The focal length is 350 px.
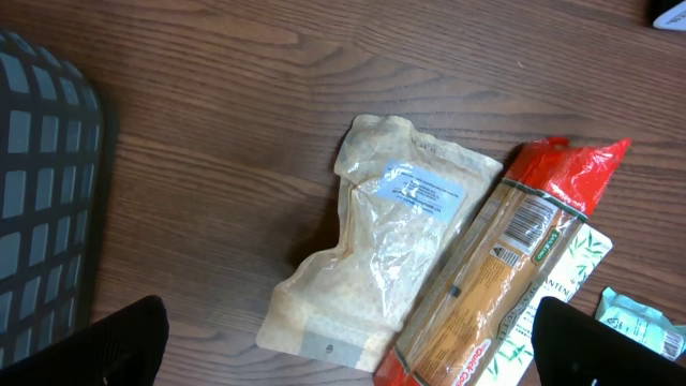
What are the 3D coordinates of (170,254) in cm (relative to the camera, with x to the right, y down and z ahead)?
(-16.1, 5.6, 32.2)

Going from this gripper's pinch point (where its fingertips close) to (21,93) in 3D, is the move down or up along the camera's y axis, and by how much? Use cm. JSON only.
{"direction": "up", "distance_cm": 8.8}

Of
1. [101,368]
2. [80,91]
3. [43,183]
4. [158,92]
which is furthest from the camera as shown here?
[158,92]

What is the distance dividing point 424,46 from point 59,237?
322 mm

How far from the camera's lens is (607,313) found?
33.8 cm

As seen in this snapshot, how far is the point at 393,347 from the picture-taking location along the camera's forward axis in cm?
32.0

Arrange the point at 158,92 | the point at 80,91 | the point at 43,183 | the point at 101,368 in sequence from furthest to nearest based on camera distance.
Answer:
the point at 158,92
the point at 80,91
the point at 43,183
the point at 101,368

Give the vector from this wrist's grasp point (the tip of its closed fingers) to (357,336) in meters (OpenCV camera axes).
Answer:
(0.013, 0.092, 0.214)

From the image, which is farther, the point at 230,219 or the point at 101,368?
the point at 230,219

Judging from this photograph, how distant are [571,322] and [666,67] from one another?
0.372 m

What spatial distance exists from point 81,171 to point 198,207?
0.305ft

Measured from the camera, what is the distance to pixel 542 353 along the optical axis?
8.3 cm

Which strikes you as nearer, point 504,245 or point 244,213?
point 504,245

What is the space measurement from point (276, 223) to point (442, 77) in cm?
20.0

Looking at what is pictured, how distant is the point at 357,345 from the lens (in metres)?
0.314

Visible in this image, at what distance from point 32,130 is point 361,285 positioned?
241mm

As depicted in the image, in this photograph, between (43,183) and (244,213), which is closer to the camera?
(43,183)

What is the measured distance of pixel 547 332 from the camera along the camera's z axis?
3.22 inches

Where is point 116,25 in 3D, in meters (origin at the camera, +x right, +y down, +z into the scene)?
(-0.197, -0.146, 0.297)

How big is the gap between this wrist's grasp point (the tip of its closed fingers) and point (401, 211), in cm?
19.8

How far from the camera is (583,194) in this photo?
0.864 feet

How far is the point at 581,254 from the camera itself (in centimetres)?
31.6

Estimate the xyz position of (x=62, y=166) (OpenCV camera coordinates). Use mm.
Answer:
(-187, -18, 228)

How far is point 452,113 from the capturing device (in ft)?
1.035

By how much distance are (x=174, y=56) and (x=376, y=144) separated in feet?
0.634

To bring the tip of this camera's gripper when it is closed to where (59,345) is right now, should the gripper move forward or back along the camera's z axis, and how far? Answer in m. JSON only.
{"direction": "back", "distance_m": 0.028}

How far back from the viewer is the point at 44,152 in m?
0.209
